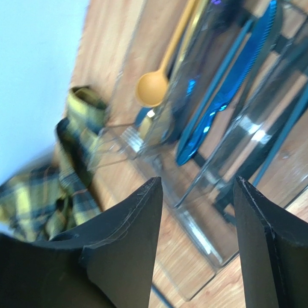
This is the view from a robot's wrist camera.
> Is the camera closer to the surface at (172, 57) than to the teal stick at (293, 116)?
No.
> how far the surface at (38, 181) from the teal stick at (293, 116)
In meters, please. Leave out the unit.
0.523
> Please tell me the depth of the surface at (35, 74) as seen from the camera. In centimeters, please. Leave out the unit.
51.1
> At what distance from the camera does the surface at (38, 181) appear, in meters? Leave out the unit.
0.608
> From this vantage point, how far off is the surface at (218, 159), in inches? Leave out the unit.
12.7
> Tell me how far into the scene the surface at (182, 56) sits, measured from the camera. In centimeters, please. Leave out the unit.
32.1
